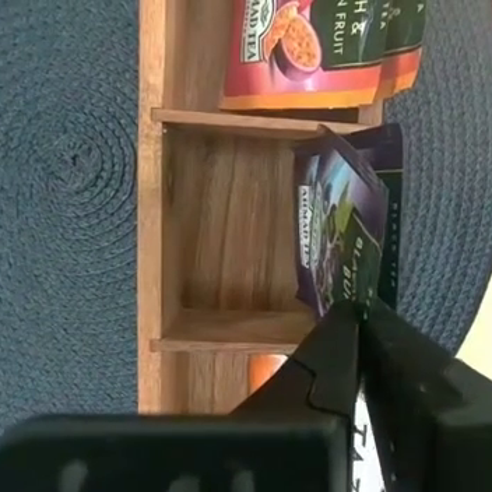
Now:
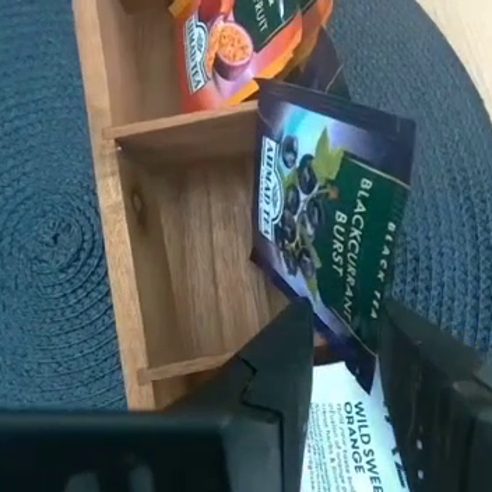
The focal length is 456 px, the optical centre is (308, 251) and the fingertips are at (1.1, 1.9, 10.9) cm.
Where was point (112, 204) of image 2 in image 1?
[150, 189]
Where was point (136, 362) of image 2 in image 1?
[150, 333]
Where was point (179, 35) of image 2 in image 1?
out of view
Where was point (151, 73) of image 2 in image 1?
[203, 9]
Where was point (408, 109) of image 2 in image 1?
[444, 125]
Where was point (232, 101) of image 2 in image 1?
[284, 100]
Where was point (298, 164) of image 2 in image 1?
[329, 212]
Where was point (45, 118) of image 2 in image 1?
[76, 20]
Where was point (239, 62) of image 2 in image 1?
[302, 67]
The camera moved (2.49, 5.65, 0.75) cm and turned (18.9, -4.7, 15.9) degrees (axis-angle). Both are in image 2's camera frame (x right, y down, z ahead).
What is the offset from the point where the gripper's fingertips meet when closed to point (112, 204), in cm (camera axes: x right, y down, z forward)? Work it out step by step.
In image 1: (150, 189)
Lens distortion: small
Corrected for the turn = (150, 189) rotated by (-18.9, 4.7, -15.9) degrees = (197, 380)
Disparity in y = 380 - 204 = 176 px
Pixels from centre = 380 - 251 = 129 px
Depth = (focal length * move down - pixels from centre * move ahead) / disparity = (456 * 5.65 - 129 * 0.75) / 176 = (2576.4 - 96.75) / 176 = 2479.65 / 176 = 14.1 cm
Right of the camera = (x - centre x) * depth / focal length = (112 - 308) * 14.1 / 456 = -6.1 cm
Down from the camera = (y - centre y) * depth / focal length = (204 - 251) * 14.1 / 456 = -1.5 cm
Offset = (right, down, depth) - fingertips = (-6.1, -1.5, 14.1) - (1.1, 1.9, 10.9) = (-7.2, -3.4, 3.2) cm
Between the fingers? no
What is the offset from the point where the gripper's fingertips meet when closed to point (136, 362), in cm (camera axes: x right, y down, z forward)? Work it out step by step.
In image 1: (150, 333)
Lens distortion: small
Corrected for the turn = (150, 333) rotated by (-18.9, 4.7, -15.9) degrees = (226, 541)
Disparity in y = 541 - 362 = 179 px
Pixels from centre = 541 - 251 = 290 px
Depth = (focal length * move down - pixels from centre * move ahead) / disparity = (456 * 5.65 - 290 * 0.75) / 179 = (2576.4 - 217.5) / 179 = 2358.9 / 179 = 13.2 cm
Right of the camera = (x - centre x) * depth / focal length = (136 - 308) * 13.2 / 456 = -5.0 cm
Down from the camera = (y - centre y) * depth / focal length = (362 - 251) * 13.2 / 456 = 3.2 cm
Offset = (right, down, depth) - fingertips = (-5.0, 3.2, 13.2) - (1.1, 1.9, 10.9) = (-6.1, 1.3, 2.3) cm
Between the fingers? no
